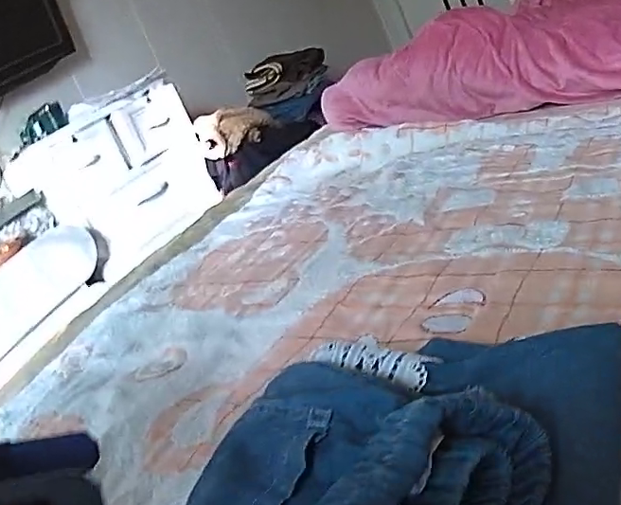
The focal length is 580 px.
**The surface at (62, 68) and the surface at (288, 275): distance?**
69.6 inches.

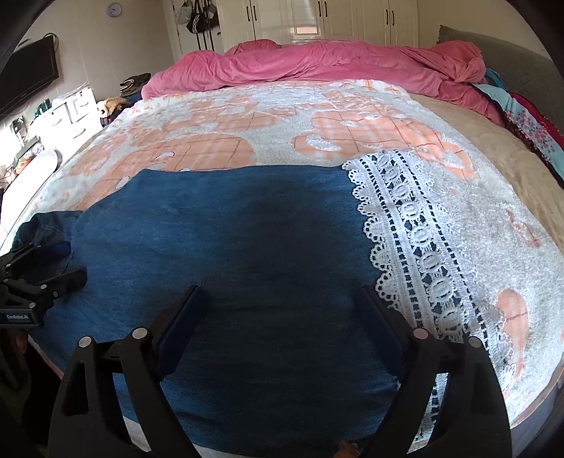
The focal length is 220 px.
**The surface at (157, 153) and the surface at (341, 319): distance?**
13.5 inches.

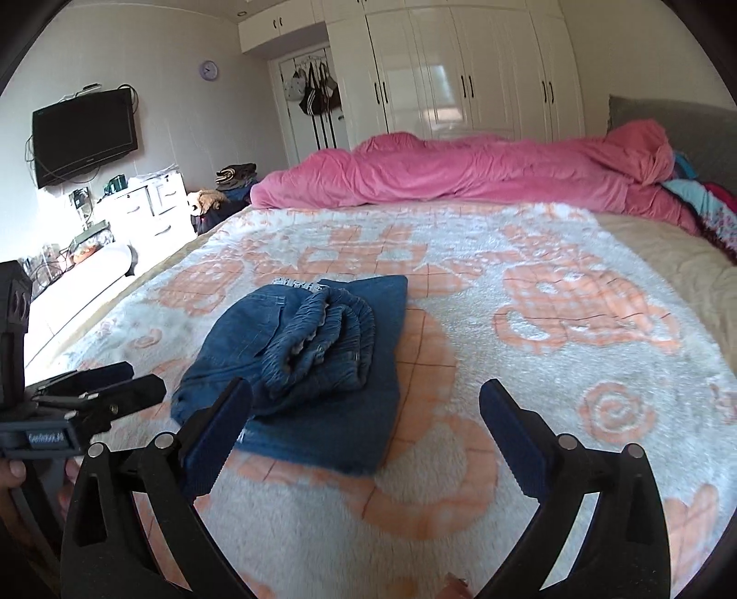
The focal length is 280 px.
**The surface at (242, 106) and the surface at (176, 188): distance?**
63.3 inches.

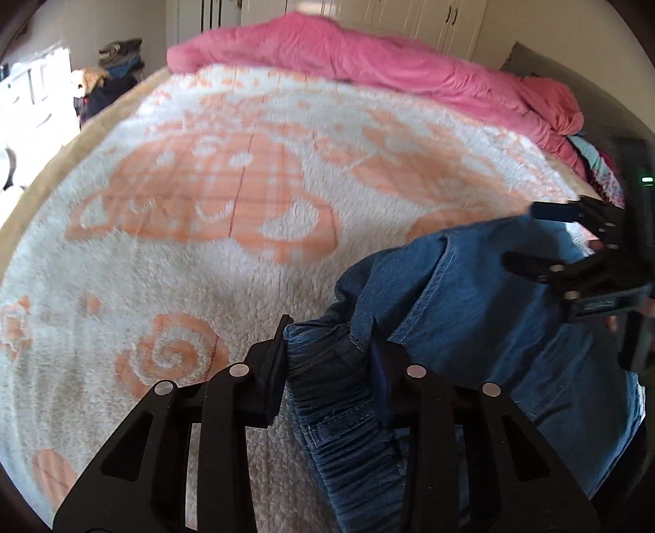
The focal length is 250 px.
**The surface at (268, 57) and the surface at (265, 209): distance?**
20.4 inches.

